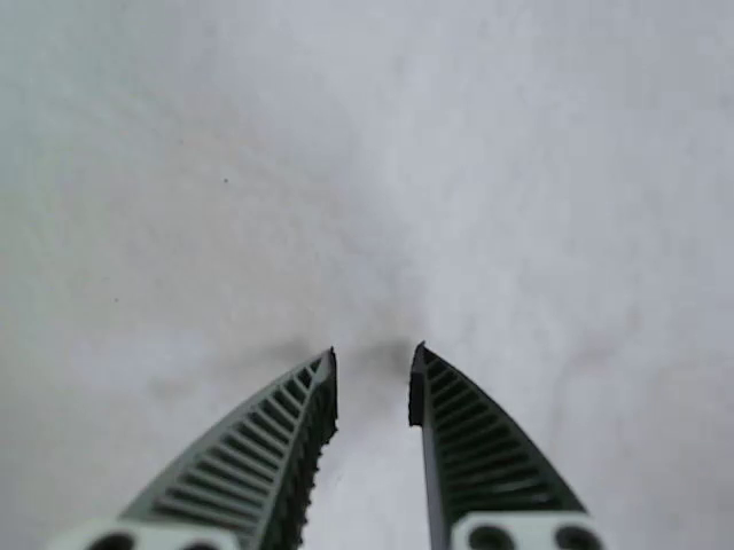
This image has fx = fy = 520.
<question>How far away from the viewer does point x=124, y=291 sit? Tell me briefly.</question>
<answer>5.0 inches or so.</answer>
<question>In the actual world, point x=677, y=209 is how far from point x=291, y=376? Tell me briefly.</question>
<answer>roughly 3.9 inches</answer>
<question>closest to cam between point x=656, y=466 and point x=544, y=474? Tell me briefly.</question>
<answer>Point x=544, y=474 is the nearer one.</answer>
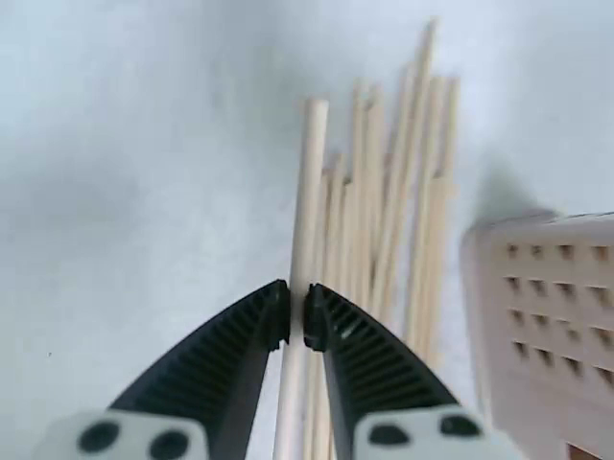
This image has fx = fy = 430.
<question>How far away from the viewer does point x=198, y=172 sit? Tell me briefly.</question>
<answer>7.7 inches or so.</answer>
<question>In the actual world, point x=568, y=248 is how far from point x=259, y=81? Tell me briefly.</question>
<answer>roughly 5.9 inches</answer>
